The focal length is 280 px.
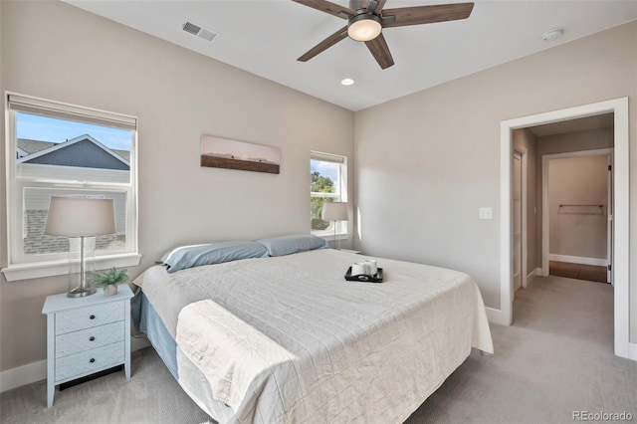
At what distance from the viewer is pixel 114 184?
2.40 m

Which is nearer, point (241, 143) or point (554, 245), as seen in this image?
point (241, 143)

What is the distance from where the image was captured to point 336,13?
1776 millimetres

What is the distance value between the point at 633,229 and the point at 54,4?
4.97 m

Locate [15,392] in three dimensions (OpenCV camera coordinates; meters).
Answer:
(-2.08, 1.24, 1.90)

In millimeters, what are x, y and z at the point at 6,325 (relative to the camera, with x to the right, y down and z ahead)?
(-2204, 805, 1954)

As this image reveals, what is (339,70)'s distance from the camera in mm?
3162

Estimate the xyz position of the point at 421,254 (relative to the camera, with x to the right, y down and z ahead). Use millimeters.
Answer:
(1391, 571, 3736)

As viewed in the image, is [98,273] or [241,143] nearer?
[98,273]

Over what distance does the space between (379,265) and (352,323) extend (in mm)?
1288

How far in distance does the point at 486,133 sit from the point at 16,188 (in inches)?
171

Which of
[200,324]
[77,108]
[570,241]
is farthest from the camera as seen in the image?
[570,241]

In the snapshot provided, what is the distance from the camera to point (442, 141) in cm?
353

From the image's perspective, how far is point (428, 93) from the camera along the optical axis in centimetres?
363

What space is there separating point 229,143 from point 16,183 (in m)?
1.69

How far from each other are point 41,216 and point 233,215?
1533 millimetres

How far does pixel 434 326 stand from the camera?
1.69 meters

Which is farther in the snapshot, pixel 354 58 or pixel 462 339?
pixel 354 58

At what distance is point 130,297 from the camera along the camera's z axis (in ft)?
6.70

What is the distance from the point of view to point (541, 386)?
6.42ft

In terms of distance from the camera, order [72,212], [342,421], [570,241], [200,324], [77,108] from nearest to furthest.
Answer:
[342,421], [200,324], [72,212], [77,108], [570,241]

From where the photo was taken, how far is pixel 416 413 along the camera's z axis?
1.70 meters

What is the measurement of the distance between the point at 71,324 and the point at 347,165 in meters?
3.72
